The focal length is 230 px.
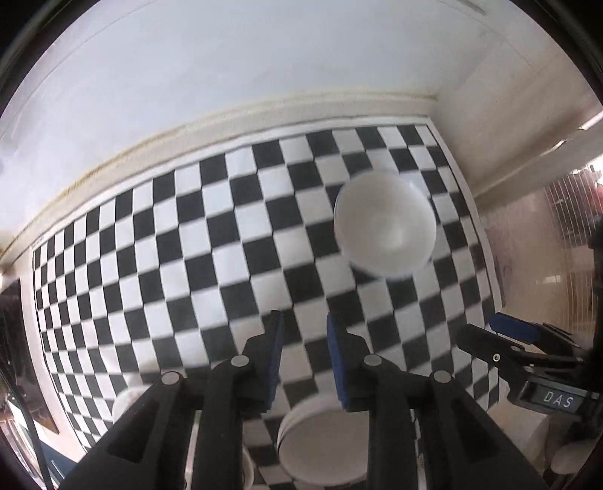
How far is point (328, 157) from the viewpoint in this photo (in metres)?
0.298

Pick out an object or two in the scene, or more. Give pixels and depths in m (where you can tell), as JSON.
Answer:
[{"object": "cream side panel", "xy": [509, 113]}, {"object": "white dish", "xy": [324, 445]}, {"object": "white wall", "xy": [226, 68], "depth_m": 0.170}, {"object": "black-and-white checkered mat", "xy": [189, 245], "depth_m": 0.267}, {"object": "white bowl", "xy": [384, 224], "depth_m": 0.260}]

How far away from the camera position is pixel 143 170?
260 millimetres

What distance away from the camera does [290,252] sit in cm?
27.4

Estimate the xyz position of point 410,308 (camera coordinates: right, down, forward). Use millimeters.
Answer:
(139, 68, 272)

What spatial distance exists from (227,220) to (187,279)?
0.089m

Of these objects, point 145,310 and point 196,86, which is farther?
point 145,310

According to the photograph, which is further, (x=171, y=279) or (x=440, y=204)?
(x=440, y=204)

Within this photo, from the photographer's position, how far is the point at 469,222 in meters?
0.298

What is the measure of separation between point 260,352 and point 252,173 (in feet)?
0.832

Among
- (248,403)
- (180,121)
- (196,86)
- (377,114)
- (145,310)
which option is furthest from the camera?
(377,114)

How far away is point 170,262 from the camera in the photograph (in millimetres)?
262

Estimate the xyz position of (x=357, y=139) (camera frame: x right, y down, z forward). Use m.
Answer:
(0.081, -0.173, 0.307)

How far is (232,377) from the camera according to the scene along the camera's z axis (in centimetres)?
6.8

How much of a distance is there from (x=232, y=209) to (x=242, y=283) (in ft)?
0.309

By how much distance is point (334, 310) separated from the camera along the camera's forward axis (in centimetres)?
26.6

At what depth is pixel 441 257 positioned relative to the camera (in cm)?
28.6

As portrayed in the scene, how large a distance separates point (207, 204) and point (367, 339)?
10.41 inches
